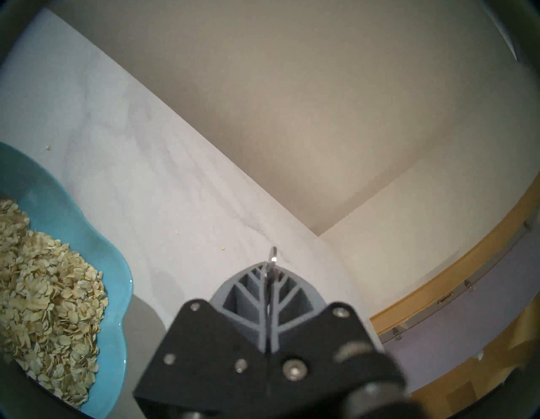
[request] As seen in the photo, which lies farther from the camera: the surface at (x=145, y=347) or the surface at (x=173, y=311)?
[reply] surface at (x=173, y=311)
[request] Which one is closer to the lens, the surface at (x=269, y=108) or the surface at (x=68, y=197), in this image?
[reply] surface at (x=68, y=197)
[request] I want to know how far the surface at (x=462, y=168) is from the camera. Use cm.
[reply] 92.9
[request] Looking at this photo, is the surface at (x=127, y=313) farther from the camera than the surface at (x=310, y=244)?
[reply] no
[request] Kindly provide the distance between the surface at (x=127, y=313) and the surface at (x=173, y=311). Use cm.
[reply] 5.4
